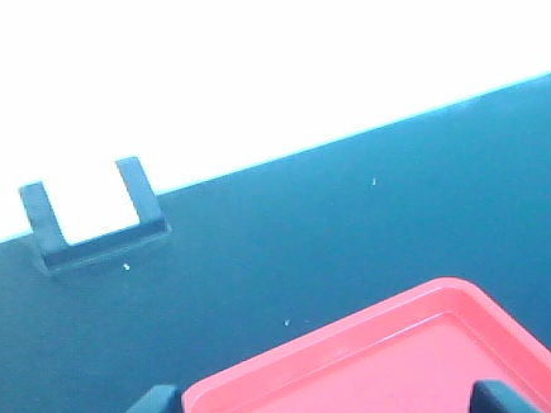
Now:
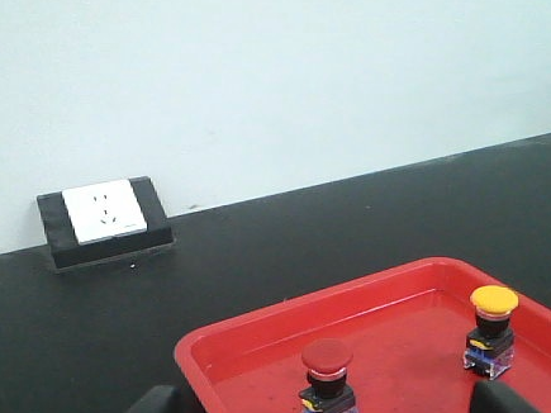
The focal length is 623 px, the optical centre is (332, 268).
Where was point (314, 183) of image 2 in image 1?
[317, 142]
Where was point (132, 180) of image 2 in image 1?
[118, 162]
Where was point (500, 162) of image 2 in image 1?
[520, 111]
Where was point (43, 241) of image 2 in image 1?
[30, 231]
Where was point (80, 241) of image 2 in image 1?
[69, 242]
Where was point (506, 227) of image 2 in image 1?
[521, 215]
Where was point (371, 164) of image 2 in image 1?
[379, 116]
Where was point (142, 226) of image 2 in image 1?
[134, 219]
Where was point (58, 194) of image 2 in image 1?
[40, 185]
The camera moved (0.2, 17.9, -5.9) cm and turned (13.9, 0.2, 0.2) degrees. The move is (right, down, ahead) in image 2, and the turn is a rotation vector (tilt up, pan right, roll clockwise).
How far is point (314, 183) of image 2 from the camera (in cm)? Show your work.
In image 1: (317, 142)
Lens distortion: small
Without the rotation = (317, 142) rotated by (-13.9, -0.2, -0.2) degrees = (315, 295)
Disparity in y = 295 − 183 = 112 px
Pixels from centre = 295 − 268 = 27 px
Depth = (focal length × move down − pixels from centre × move ahead) / disparity = (623 × 17.9 − 27 × (-5.9)) / 112 = (11151.7 − (-159.3)) / 112 = 11311 / 112 = 101.0 cm
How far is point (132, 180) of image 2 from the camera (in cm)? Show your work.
In image 1: (118, 162)
Lens distortion: small
Without the rotation = (118, 162) rotated by (-13.9, -0.2, -0.2) degrees = (118, 315)
Disparity in y = 315 − 180 = 135 px
Pixels from centre = 315 − 268 = 47 px
Depth = (focal length × move down − pixels from centre × move ahead) / disparity = (623 × 17.9 − 47 × (-5.9)) / 135 = (11151.7 − (-277.3)) / 135 = 11429 / 135 = 84.7 cm
